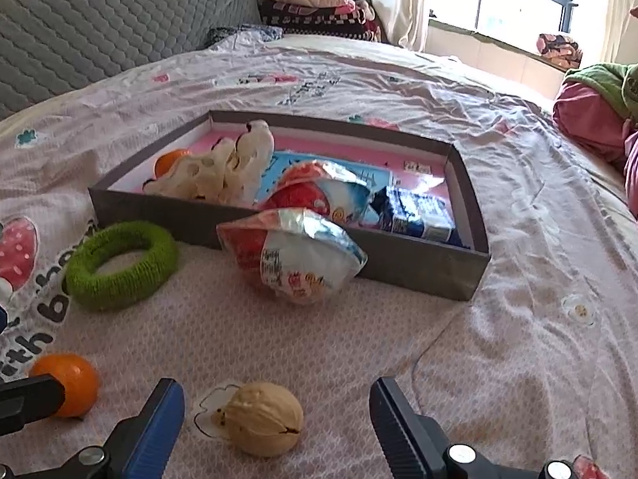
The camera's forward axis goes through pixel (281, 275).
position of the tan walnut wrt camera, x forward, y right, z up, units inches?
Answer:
[5.4, -0.2, -2.0]
